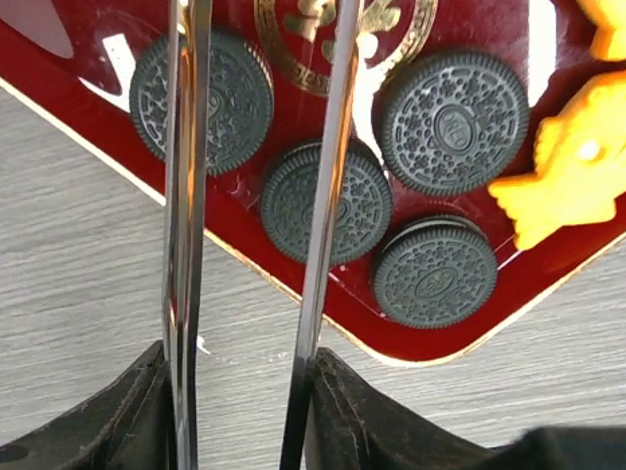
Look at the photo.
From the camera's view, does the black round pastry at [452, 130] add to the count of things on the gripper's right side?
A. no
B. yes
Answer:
B.
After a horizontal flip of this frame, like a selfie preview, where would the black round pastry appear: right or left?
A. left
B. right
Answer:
A.
